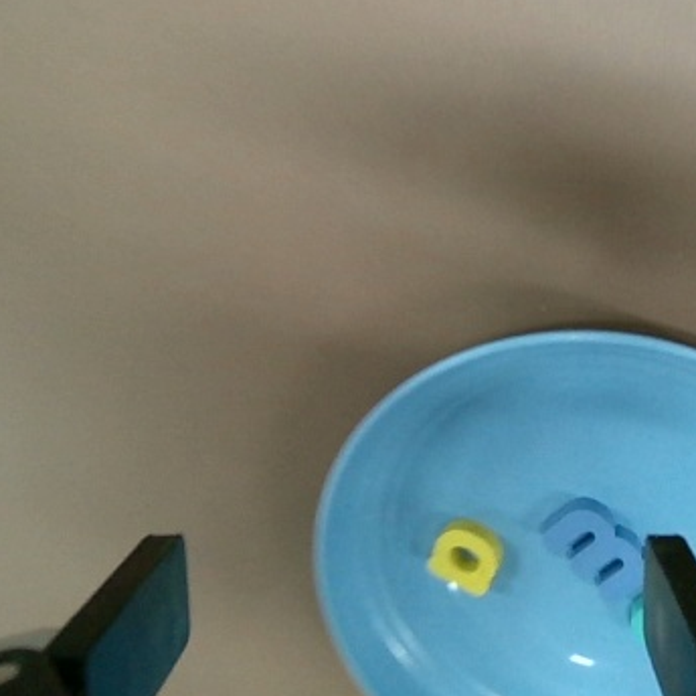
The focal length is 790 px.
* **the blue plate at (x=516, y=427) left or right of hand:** right
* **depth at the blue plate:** 267 mm
